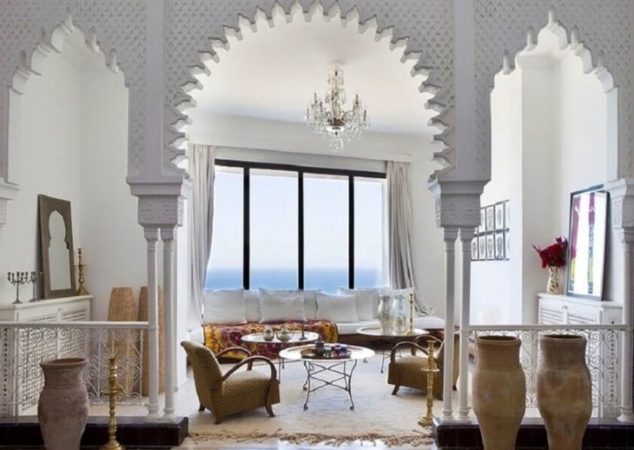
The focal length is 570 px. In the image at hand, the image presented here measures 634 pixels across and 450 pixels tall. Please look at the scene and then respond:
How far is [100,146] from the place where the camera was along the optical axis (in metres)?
6.60

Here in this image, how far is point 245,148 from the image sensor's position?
370 inches

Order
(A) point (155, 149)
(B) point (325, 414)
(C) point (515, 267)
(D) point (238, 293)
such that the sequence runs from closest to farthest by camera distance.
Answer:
(A) point (155, 149)
(B) point (325, 414)
(C) point (515, 267)
(D) point (238, 293)

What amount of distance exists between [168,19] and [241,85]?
2.93 metres

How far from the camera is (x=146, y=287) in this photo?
654 centimetres

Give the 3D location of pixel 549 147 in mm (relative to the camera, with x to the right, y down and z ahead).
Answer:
(2643, -884, 6595)

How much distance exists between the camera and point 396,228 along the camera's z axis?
10.3 metres

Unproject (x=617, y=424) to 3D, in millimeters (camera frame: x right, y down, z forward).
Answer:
(2340, 1555, 4512)

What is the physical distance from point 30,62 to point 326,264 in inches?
251

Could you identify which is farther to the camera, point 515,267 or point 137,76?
point 515,267

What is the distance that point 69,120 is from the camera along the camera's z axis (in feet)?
20.7

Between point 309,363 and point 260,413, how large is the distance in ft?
4.75

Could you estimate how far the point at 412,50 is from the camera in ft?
14.9

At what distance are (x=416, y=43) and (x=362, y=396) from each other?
3.76 meters

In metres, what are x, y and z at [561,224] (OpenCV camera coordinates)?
(2.71, 0.00, 6.41)

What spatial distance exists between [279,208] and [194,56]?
17.6 ft

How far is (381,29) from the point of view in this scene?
455cm

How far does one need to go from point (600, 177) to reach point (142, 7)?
14.6 feet

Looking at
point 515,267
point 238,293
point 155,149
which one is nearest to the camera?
point 155,149

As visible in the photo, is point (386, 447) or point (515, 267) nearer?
point (386, 447)

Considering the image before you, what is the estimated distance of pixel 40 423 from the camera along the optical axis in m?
4.19

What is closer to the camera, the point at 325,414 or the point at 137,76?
the point at 137,76

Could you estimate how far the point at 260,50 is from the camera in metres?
6.24
